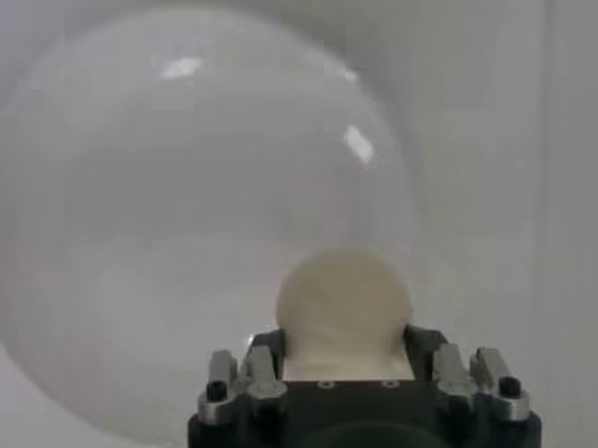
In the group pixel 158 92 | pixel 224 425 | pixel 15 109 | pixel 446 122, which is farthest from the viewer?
pixel 446 122

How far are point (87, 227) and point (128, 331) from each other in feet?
0.258

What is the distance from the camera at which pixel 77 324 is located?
31.0cm

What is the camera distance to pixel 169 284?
33.0 centimetres

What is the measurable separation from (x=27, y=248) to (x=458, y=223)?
34.4cm

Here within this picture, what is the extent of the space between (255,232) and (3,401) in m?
0.204

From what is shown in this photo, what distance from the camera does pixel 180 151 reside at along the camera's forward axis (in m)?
0.329

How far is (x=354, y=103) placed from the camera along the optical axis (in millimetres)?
350

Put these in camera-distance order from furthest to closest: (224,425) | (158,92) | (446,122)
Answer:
(446,122), (158,92), (224,425)

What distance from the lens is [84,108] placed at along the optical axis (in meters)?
0.302

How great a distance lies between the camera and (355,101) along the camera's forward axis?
35.0 cm

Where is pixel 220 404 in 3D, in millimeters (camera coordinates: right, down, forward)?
(-25, 58, 144)

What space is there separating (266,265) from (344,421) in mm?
218

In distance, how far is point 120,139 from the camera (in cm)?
31.5

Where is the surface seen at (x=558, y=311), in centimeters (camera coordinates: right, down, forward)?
(27.5, 9.2, 45.0)

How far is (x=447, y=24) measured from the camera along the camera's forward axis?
15.63 inches

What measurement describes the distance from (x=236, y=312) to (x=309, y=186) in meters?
0.114

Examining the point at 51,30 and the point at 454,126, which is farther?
the point at 454,126

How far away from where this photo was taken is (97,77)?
0.300 metres

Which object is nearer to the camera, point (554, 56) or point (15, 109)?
point (15, 109)

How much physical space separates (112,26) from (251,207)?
150mm

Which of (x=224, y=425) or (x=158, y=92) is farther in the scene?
(x=158, y=92)

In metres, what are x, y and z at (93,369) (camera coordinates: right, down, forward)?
(-0.143, 0.102, 0.316)
